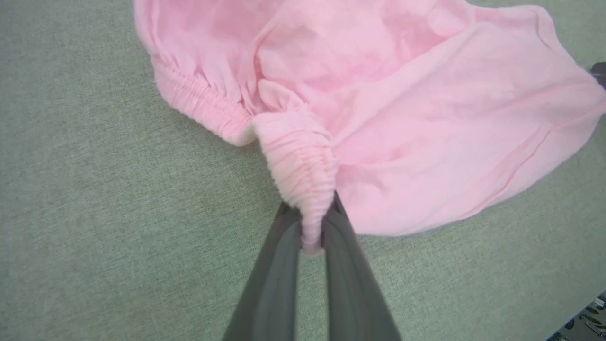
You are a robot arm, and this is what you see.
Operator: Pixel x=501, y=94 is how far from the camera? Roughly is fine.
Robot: 187 millimetres
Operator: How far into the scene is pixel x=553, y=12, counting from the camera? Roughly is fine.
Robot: 228 millimetres
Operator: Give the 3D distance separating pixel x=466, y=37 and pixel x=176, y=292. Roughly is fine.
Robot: 281 millimetres
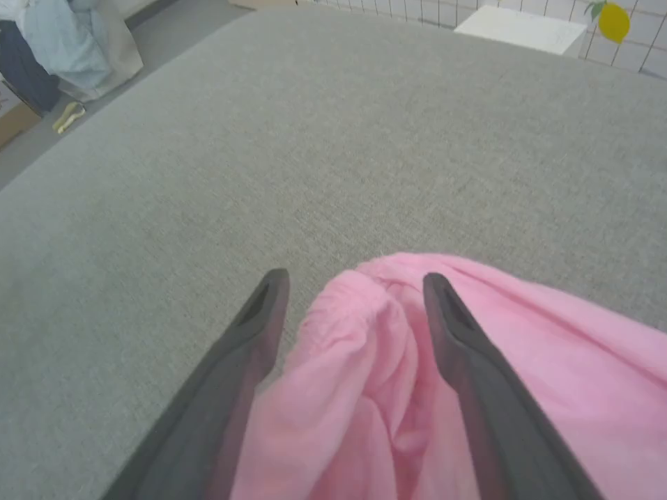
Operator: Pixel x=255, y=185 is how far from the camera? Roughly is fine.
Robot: 221 millimetres
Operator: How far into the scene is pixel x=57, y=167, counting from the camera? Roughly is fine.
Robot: 320 millimetres
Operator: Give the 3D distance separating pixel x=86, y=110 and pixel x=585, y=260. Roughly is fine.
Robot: 1499 millimetres
